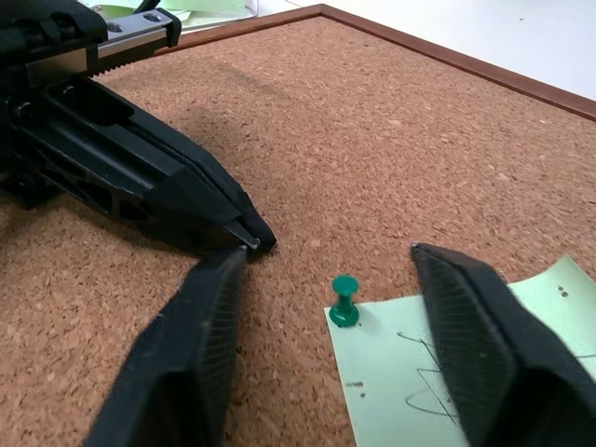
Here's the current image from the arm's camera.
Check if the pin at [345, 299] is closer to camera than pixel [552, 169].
Yes
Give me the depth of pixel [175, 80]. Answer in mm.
From where the picture was taken, pixel [175, 80] is about 198 millimetres away.
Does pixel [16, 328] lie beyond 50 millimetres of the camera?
Yes
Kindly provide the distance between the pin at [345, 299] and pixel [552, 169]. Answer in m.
The pin at [345, 299] and pixel [552, 169] are 0.116 metres apart.
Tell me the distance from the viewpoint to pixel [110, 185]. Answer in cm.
The camera is separated from pixel [110, 185] by 9.6 centimetres.
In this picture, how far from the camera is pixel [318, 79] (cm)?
The range from the camera to pixel [318, 79] is 20.1 centimetres.
